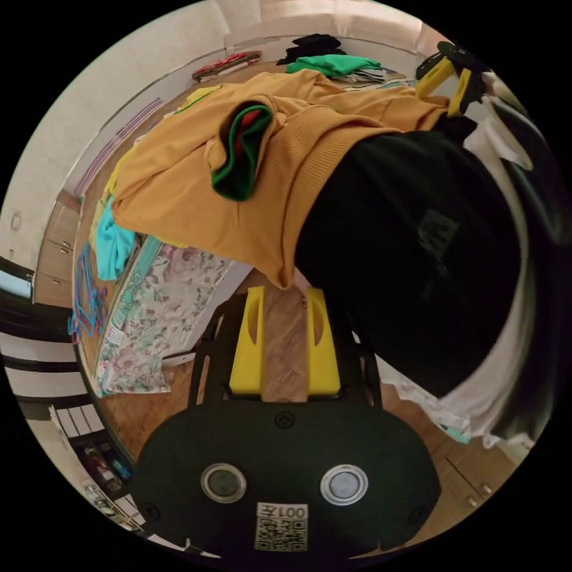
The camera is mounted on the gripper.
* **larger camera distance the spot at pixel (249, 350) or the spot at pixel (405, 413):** The spot at pixel (405, 413).
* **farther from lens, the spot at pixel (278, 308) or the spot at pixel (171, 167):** The spot at pixel (278, 308).
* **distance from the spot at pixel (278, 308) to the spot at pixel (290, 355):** 21 cm.
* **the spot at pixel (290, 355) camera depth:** 70 cm.
